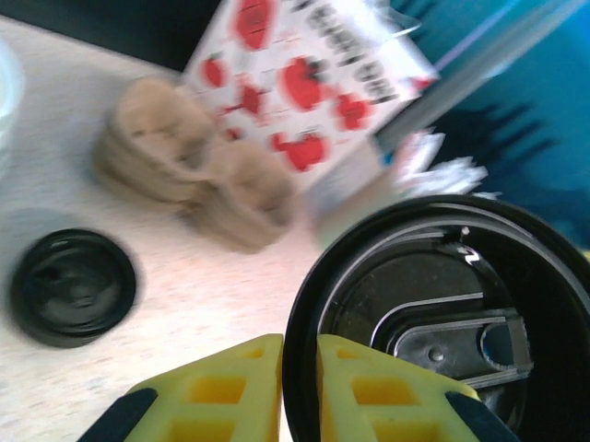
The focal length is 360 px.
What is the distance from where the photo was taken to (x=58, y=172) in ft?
1.193

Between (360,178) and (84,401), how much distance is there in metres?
0.603

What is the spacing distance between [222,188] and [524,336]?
289 mm

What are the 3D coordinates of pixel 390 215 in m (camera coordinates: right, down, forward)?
(0.025, -0.001, 0.096)

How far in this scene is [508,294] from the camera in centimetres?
11.3

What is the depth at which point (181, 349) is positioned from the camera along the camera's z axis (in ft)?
1.167

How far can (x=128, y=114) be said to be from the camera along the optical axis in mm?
322

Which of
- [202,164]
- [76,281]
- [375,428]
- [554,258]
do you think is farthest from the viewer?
[202,164]

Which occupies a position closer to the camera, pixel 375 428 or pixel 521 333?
pixel 375 428

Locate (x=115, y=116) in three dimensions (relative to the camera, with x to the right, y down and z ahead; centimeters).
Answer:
(-15.4, -9.0, 30.7)

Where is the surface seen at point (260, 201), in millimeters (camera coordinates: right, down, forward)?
(-42, -24, 440)

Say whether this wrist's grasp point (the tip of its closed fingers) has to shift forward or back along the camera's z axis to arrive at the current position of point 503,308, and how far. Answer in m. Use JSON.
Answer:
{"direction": "forward", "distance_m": 0.020}

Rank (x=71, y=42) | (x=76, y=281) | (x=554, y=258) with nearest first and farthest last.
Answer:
(x=554, y=258)
(x=76, y=281)
(x=71, y=42)

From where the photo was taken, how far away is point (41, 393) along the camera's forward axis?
274 mm

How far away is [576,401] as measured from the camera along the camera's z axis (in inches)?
3.87

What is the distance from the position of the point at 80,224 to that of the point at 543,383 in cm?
38.2

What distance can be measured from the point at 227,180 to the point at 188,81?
6.80 inches

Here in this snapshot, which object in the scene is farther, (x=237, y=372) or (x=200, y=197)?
(x=200, y=197)

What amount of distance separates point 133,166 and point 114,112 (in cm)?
4.8

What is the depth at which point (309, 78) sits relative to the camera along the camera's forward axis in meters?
0.376

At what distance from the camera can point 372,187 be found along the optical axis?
1.621ft

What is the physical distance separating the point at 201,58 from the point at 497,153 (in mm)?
610

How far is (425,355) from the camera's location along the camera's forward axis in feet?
0.367

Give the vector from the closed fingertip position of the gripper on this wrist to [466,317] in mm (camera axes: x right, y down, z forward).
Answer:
(54, -3, 20)

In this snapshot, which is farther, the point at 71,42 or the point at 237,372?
the point at 71,42

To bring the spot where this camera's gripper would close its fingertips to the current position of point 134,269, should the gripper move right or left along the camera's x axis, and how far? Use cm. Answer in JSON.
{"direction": "left", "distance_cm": 14.1}

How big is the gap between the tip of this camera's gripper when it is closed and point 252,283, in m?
0.363
